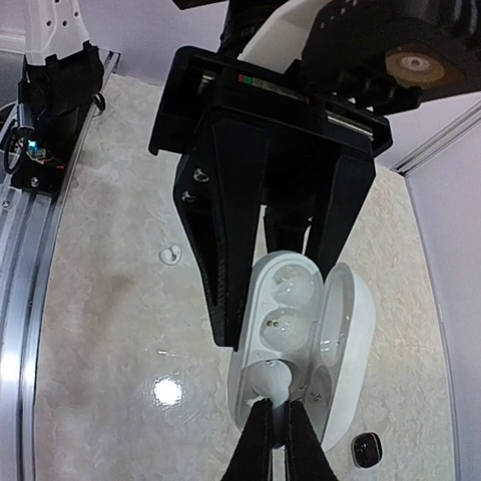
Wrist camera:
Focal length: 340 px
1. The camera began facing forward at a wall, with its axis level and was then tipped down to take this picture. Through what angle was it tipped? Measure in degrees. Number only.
54
